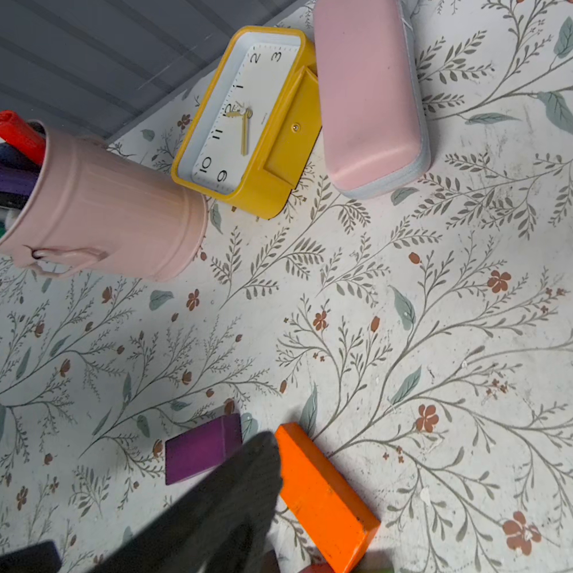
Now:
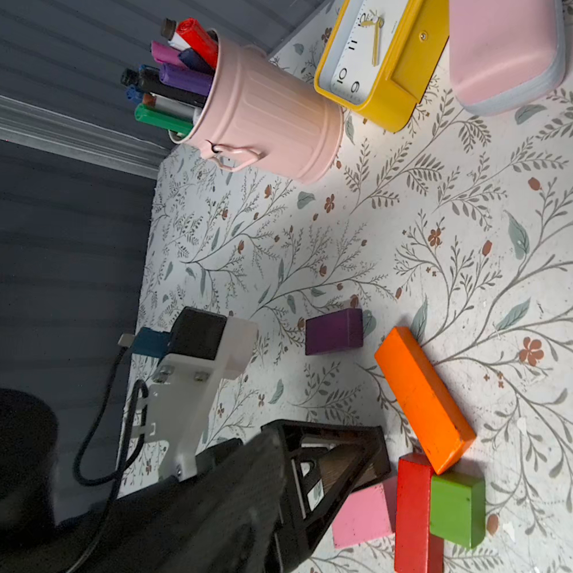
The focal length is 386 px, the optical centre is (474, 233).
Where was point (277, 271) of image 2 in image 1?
[121, 389]
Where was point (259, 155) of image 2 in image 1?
[100, 256]
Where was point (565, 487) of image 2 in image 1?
[472, 546]
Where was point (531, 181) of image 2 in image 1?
[411, 256]
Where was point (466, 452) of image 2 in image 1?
[371, 544]
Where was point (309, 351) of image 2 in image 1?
[171, 479]
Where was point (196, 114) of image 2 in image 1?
[10, 216]
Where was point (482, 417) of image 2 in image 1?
[385, 499]
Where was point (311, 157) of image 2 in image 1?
[168, 252]
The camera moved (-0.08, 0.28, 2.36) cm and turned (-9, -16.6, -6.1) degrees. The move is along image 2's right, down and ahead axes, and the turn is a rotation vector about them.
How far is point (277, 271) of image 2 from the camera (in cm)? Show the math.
In image 1: (121, 389)
Lens distortion: small, but non-square pixels can throw off triangulation
Depth by eye ~ 40.8 cm
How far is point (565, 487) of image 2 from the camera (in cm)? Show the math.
In image 1: (472, 546)
Lens distortion: small, but non-square pixels can throw off triangulation
Depth by eye ~ 20.4 cm
